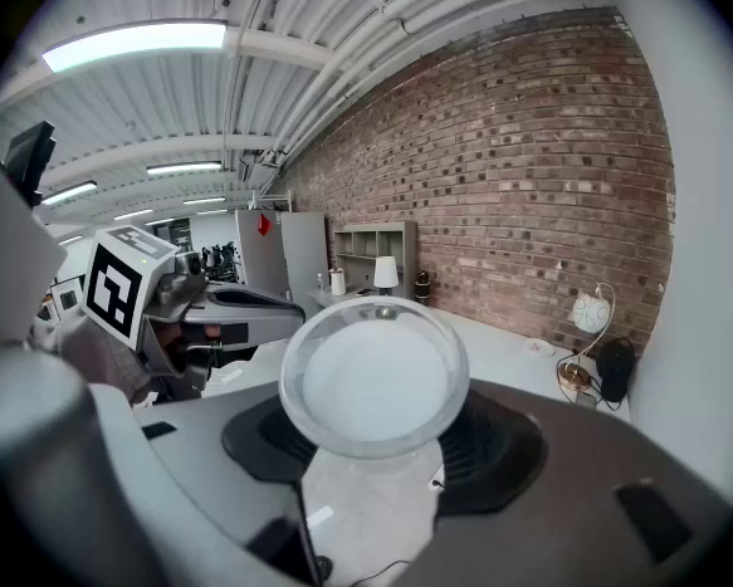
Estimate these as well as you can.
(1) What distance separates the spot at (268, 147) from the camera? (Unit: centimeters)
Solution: 223.6 cm
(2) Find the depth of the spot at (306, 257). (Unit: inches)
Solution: 78.4 in
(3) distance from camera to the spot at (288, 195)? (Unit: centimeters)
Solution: 271.6 cm
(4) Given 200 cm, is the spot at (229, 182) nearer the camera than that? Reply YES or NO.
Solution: NO
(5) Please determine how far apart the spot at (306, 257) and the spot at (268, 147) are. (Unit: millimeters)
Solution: 1954 mm
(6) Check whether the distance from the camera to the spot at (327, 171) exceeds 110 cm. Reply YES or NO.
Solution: YES
